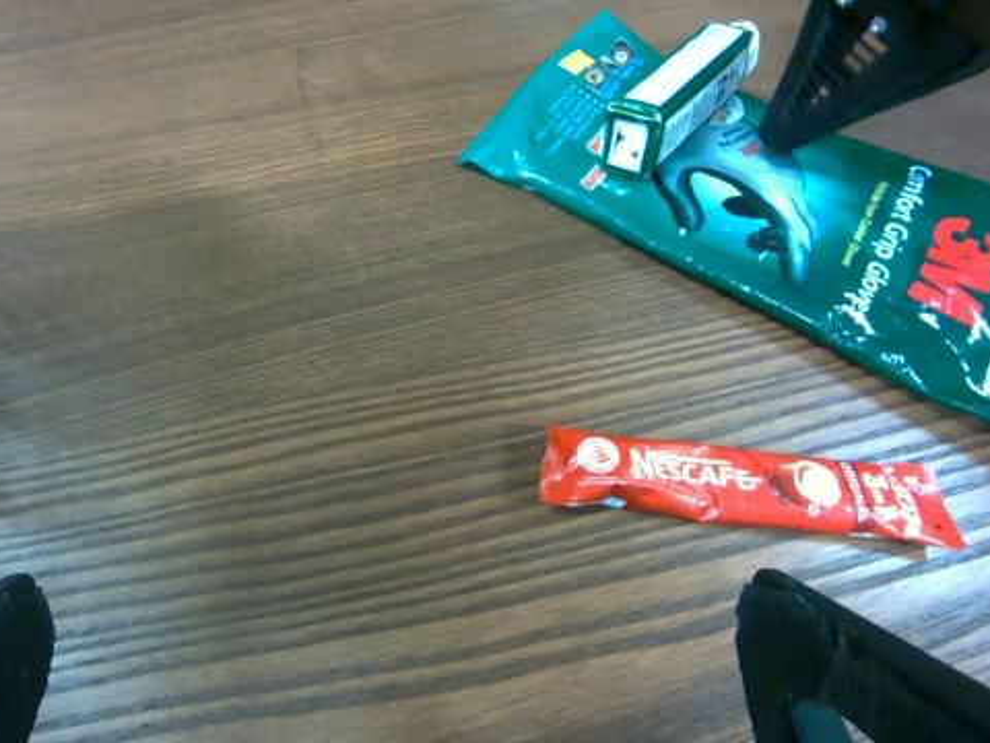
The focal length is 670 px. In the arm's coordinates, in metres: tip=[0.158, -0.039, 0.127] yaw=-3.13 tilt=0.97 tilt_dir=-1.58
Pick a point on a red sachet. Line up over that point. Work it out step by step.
Red sachet: at (677, 477)
Going straight down, the gripper lands at: (385, 687)
Error right in the picture ≈ 0.106 m
Error up in the picture ≈ 0.070 m
Picture right, in the arm's axes = (cos(yaw), sin(yaw)) = (cos(-3.13), sin(-3.13)) = (-1.000, -0.012)
Picture up, in the arm's axes = (-sin(yaw), cos(yaw)) = (0.012, -1.000)
Move = error right × picture right + error up × picture up = 0.106 × (-1.000, -0.012) + 0.070 × (0.012, -1.000) = (-0.105, -0.071) m
Goal = tip + move = (0.158, -0.039) + (-0.105, -0.071) = (0.053, -0.110) m
Length of the move = √((-0.105)² + (-0.071)²) = 0.127 m
Already lined up (within 0.02 m)? 0.127 ≥ 0.02, so no
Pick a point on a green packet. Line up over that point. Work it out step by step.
Green packet: at (883, 250)
Going straight down, the gripper lands at: (385, 687)
Error right in the picture ≈ 0.219 m
Error up in the picture ≈ 0.176 m
Picture right, in the arm's axes = (cos(yaw), sin(yaw)) = (cos(-3.13), sin(-3.13)) = (-1.000, -0.012)
Picture up, in the arm's axes = (-sin(yaw), cos(yaw)) = (0.012, -1.000)
Move = error right × picture right + error up × picture up = 0.219 × (-1.000, -0.012) + 0.176 × (0.012, -1.000) = (-0.217, -0.179) m
Goal = tip + move = (0.158, -0.039) + (-0.217, -0.179) = (-0.059, -0.218) m
Length of the move = √((-0.217)² + (-0.179)²) = 0.281 m
Already lined up (within 0.02 m)? 0.281 ≥ 0.02, so no
